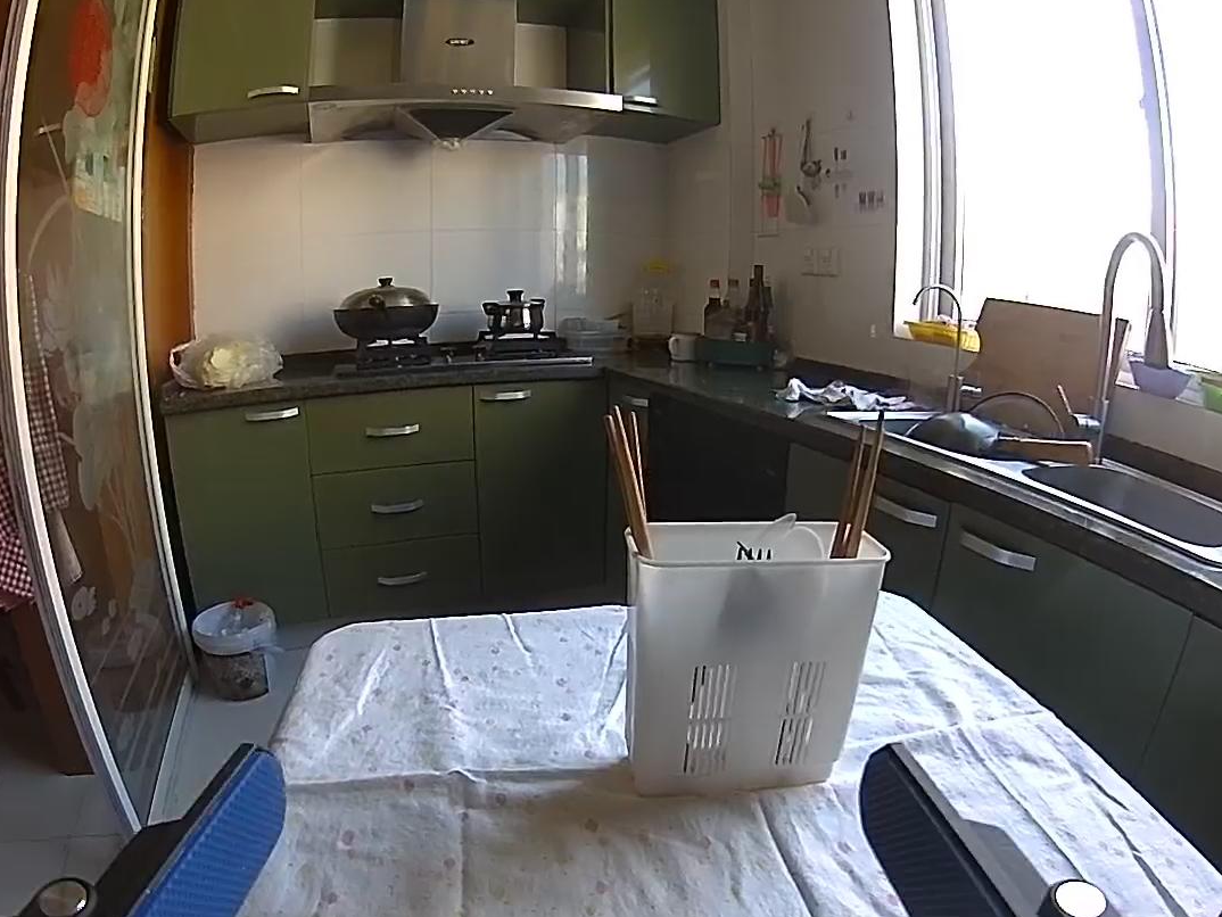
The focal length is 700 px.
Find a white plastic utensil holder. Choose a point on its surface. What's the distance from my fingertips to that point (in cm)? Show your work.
Where the fingertips would meet: pixel (570, 741), depth ≈ 13.1 cm
White plastic utensil holder: pixel (750, 663), depth ≈ 37.7 cm
Ahead = object depth − fingertip depth = 37.7 − 13.1 = 24.6 cm
Right of the fingertips ≈ 9.9 cm
Down from the fingertips ≈ 2.3 cm
Straight-line distance = √(ahead² + right² + down²) = √(24.6² + 9.9² + 2.3²) = 26.6 cm
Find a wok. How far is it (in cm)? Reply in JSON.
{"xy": [388, 306], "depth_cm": 190.1}
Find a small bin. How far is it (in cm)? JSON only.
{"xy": [232, 647], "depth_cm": 169.0}
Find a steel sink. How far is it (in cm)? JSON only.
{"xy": [1132, 503], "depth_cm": 91.5}
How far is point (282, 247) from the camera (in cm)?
205.4
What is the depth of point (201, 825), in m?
0.081
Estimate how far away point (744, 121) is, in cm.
194.1
